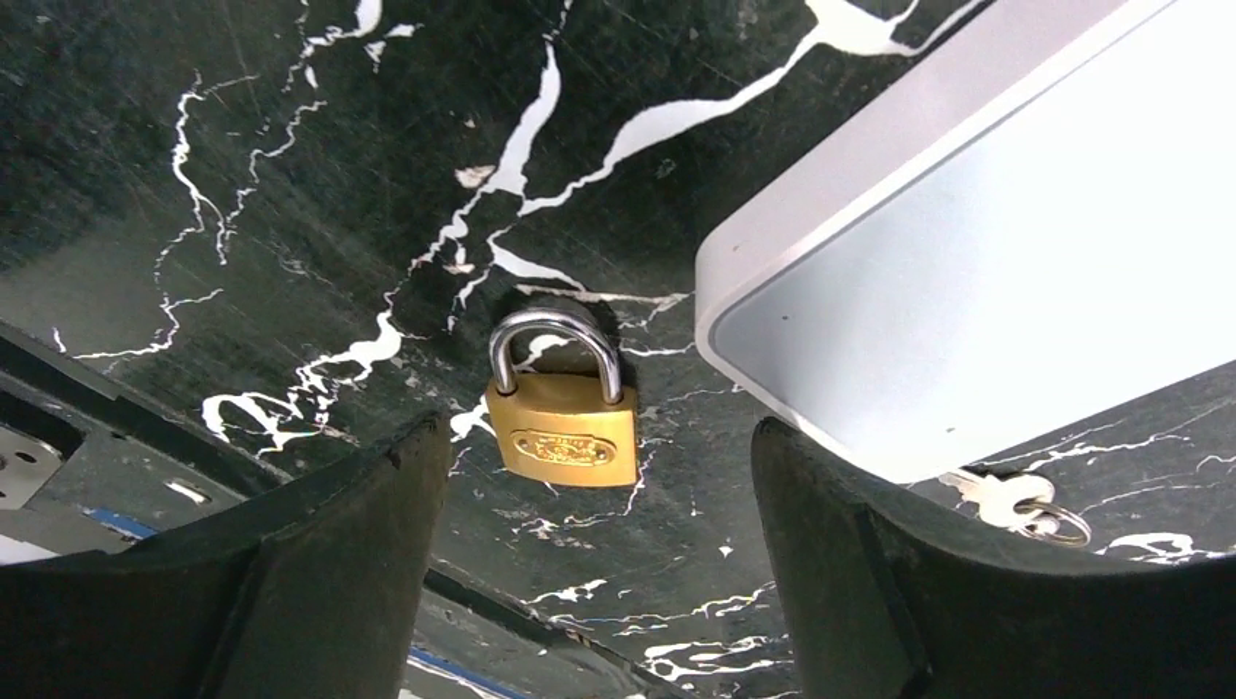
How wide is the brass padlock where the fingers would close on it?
About 3.7 centimeters.
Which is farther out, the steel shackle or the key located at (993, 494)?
The key.
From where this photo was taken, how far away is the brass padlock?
About 15.1 centimeters.
